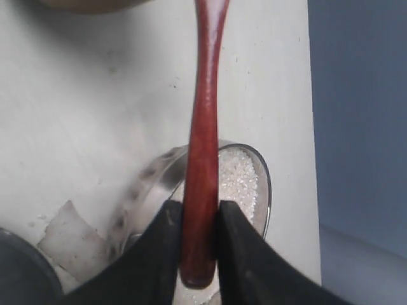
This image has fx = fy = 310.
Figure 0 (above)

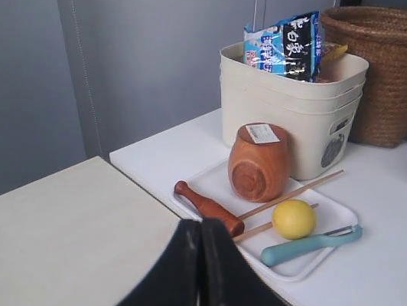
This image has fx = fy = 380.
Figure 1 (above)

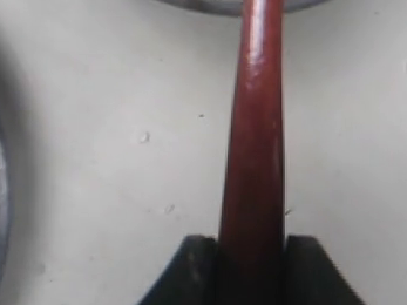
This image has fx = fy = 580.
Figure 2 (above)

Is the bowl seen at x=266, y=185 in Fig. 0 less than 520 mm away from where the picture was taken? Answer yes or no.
yes
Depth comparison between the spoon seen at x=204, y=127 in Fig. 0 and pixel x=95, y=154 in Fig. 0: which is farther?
pixel x=95, y=154 in Fig. 0
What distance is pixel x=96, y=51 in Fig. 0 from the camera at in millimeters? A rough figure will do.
185 mm
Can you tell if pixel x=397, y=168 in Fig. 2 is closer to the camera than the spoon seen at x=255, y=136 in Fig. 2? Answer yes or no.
no
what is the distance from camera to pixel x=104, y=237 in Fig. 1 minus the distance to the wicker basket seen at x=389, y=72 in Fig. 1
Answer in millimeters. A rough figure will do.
-88 mm
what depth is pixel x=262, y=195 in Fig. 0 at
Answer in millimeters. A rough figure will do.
259 mm
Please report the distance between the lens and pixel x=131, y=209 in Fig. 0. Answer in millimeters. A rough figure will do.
178 mm
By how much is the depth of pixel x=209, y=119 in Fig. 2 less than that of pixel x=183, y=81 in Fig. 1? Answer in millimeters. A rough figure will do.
1084 mm
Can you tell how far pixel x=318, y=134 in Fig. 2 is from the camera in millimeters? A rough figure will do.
234 mm
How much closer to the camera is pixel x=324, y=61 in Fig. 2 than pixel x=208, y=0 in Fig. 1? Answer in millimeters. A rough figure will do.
1015 mm
